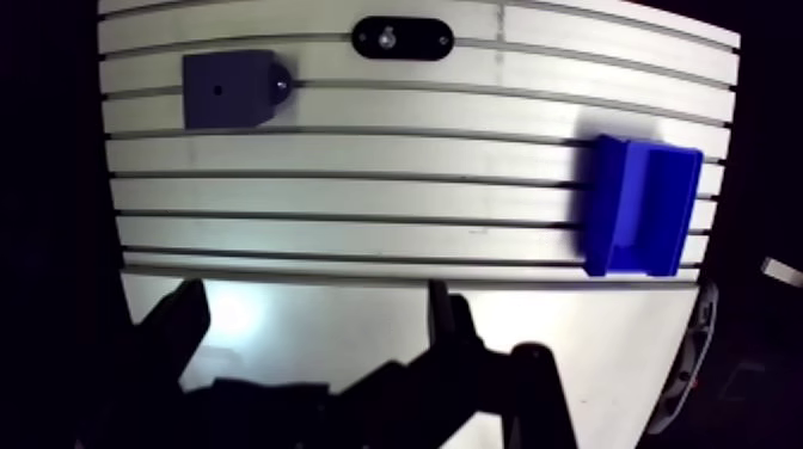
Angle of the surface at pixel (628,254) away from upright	23 deg
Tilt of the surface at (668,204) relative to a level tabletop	79 deg
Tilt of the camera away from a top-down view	19 deg
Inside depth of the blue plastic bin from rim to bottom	7.1 cm
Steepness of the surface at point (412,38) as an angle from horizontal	5 deg
